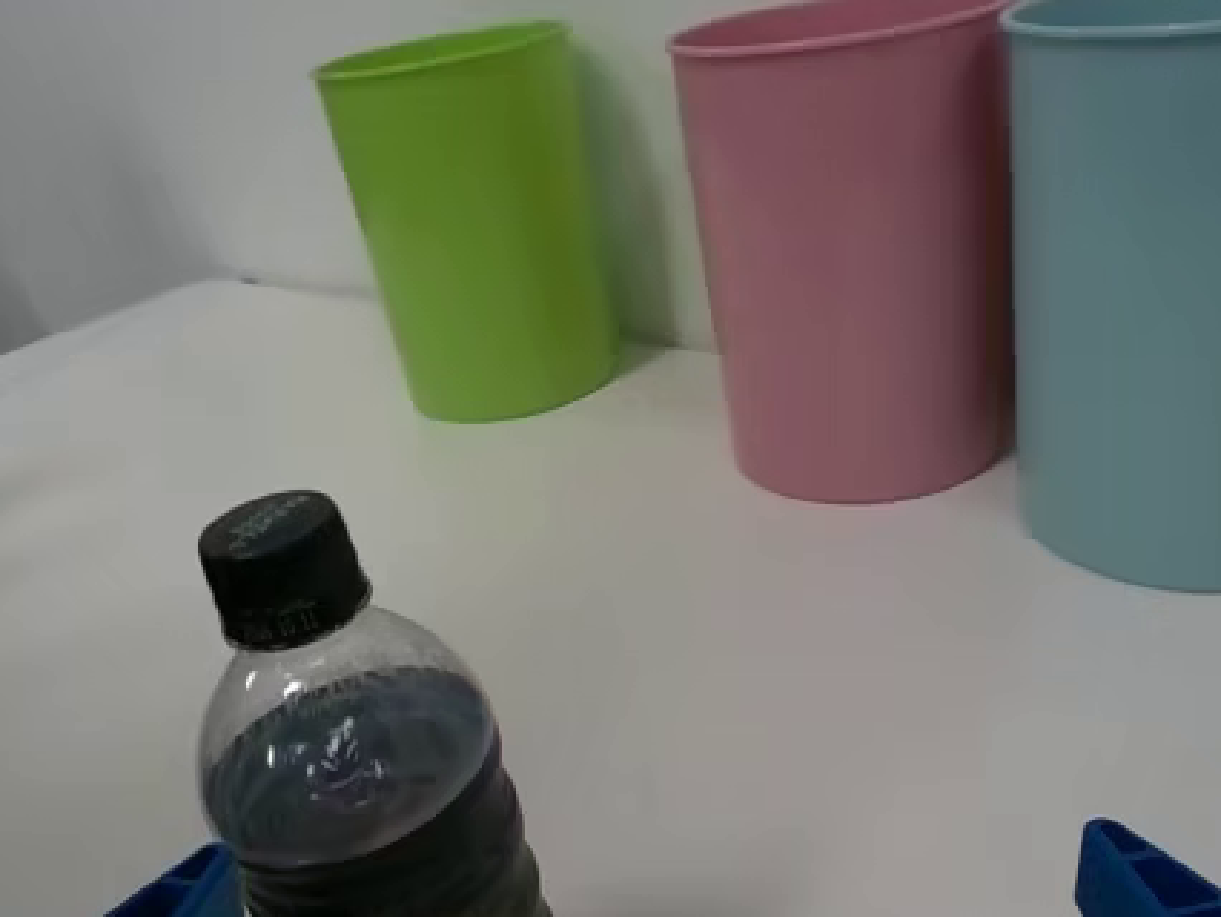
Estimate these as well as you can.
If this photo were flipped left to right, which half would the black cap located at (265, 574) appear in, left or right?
right
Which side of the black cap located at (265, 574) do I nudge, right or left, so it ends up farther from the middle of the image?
right
